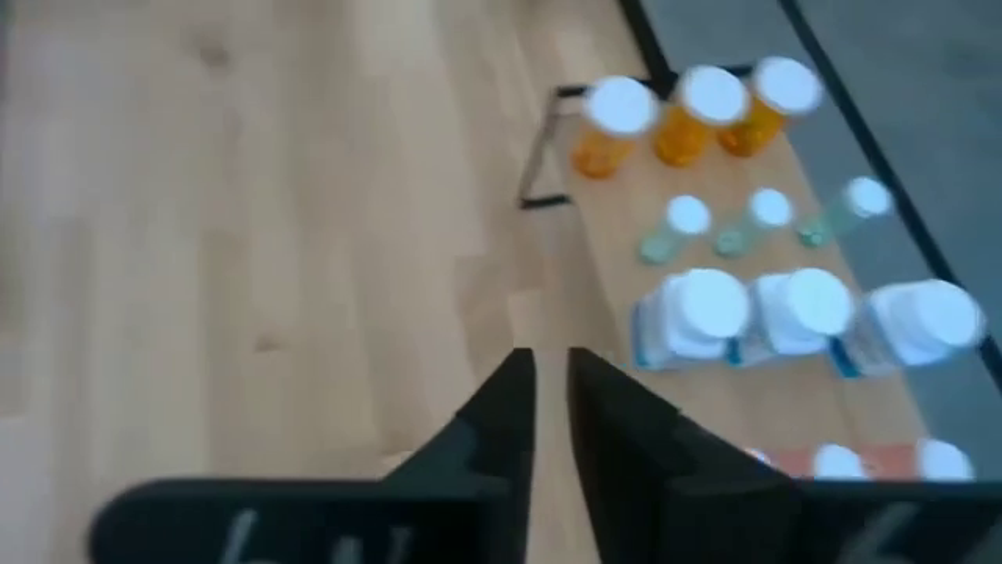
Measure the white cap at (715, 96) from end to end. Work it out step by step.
Physical size ~ 5.0 cm
Opposite edges: (682, 80), (746, 112)
Size in the image = sqrt((746 - 682)**2 + (112 - 80)**2) = 72 px
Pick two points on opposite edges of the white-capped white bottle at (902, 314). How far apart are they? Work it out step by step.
Physical size ~ 5.1 cm
Opposite edges: (896, 284), (913, 365)
Size in the image = sqrt((913 - 896)**2 + (365 - 284)**2) = 83 px
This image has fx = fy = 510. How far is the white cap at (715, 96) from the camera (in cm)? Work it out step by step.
Distance = focal length * physical size / size in the image = 510 * 5.0 / 72 = 35.4 cm
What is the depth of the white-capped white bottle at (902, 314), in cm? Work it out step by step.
Distance = focal length * physical size / size in the image = 510 * 5.1 / 83 = 31.3 cm
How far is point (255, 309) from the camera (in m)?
0.473
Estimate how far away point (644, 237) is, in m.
0.372
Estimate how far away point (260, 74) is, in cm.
55.3
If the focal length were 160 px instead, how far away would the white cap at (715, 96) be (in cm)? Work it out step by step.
Distance = focal length * physical size / size in the image = 160 * 5.0 / 72 = 11.1 cm
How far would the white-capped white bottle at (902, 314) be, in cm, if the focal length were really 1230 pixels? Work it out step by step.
Distance = focal length * physical size / size in the image = 1230 * 5.1 / 83 = 75.6 cm
